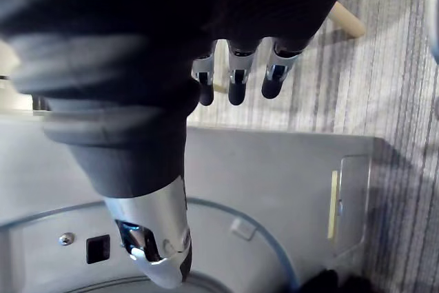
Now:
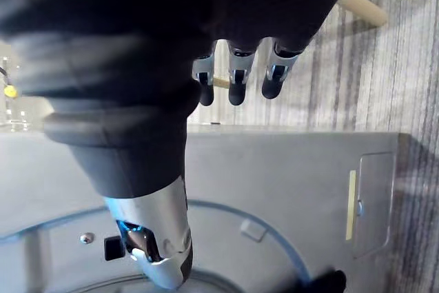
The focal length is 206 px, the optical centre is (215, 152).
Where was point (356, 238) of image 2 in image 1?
[336, 237]
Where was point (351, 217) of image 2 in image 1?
[332, 216]
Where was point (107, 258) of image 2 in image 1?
[89, 261]
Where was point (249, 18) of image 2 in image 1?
on the gripper
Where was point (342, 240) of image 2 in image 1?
[325, 238]
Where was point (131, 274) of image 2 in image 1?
[115, 279]
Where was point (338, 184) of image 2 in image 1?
[321, 184]
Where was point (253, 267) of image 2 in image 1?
[242, 266]
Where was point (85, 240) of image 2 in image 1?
[65, 241]
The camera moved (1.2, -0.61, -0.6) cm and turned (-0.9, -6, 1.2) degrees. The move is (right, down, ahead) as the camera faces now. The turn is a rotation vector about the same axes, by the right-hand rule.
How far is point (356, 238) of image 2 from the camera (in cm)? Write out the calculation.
Same point in image 1: (336, 237)
Lens distortion: small
Without the rotation = (336, 237) rotated by (0.9, 6, -1.2) degrees = (368, 236)
Disparity in x = 368 − 356 = 12 px
Pixels from centre = 368 − 215 = 153 px
Depth = (focal length × move right − pixels from centre × move ahead) ÷ disparity = (206 × 1.2 − 153 × (-0.6)) ÷ 12 = (247.2 − (-91.8)) ÷ 12 = 339 ÷ 12 = 28.2 cm
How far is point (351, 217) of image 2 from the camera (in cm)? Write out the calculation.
Same point in image 1: (332, 216)
Lens distortion: small
Without the rotation = (332, 216) rotated by (0.9, 6, -1.2) degrees = (363, 214)
Disparity in x = 363 − 351 = 12 px
Pixels from centre = 363 − 215 = 148 px
Depth = (focal length × move right − pixels from centre × move ahead) ÷ disparity = (206 × 1.2 − 148 × (-0.6)) ÷ 12 = (247.2 − (-88.8)) ÷ 12 = 336 ÷ 12 = 28.0 cm
